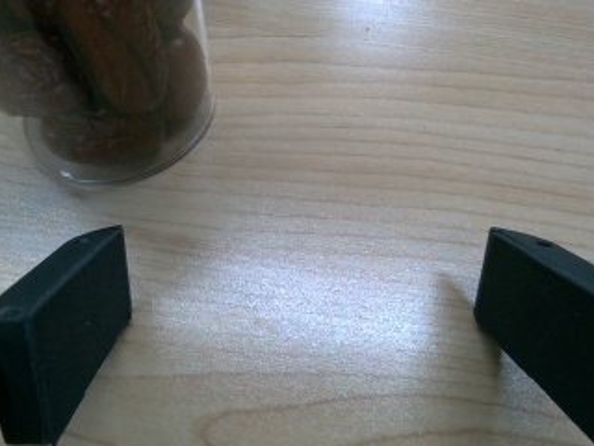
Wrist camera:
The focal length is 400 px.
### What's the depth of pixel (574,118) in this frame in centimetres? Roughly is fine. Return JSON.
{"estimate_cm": 15}

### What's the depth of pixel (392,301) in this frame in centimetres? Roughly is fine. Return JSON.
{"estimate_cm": 11}

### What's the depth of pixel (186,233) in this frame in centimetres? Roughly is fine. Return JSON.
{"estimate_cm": 12}

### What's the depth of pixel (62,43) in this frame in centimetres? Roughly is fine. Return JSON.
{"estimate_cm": 9}

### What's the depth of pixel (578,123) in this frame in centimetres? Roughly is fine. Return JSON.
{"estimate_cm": 15}

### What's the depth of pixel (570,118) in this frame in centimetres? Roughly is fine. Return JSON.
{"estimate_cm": 15}

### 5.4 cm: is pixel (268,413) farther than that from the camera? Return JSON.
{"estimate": true}

